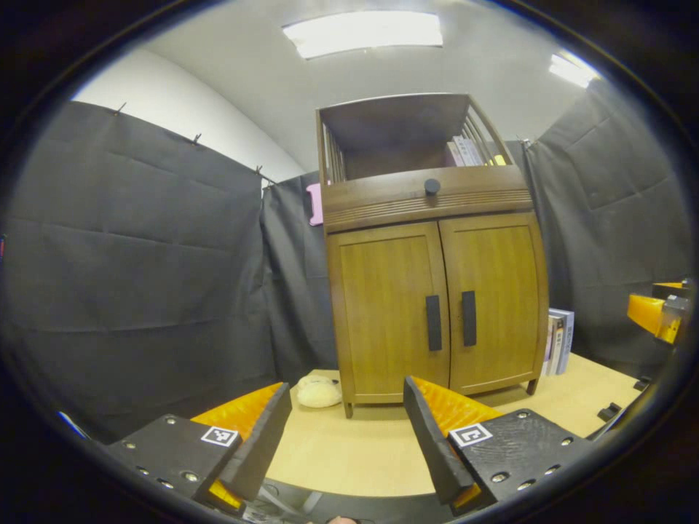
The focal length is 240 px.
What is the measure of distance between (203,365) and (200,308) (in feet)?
1.067

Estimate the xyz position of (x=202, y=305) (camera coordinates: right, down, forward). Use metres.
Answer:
(-0.730, 0.244, 0.980)

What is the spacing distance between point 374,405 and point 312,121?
10.748 feet

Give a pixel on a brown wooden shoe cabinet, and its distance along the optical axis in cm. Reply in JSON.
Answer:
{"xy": [432, 291], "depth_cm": 54.0}

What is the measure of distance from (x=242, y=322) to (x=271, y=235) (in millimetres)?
724

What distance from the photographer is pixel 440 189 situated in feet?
1.839

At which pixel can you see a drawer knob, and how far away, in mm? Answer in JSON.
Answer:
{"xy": [432, 186], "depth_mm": 529}

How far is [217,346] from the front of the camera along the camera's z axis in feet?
3.195

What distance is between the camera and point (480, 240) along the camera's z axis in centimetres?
52.0

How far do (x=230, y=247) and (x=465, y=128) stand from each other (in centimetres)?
141.5

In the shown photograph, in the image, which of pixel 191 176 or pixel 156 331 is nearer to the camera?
pixel 156 331

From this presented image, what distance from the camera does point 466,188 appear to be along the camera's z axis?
1.775 feet

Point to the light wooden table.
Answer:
(348, 458)

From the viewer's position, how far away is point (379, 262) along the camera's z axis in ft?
1.901

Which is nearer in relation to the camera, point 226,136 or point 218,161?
point 218,161

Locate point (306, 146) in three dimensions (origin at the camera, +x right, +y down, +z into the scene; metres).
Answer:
(-0.613, -1.909, 2.969)

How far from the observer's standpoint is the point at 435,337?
0.507m

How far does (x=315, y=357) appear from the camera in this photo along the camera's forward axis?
4.295ft

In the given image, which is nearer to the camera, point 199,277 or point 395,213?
point 395,213

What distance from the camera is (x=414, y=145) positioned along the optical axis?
968 mm
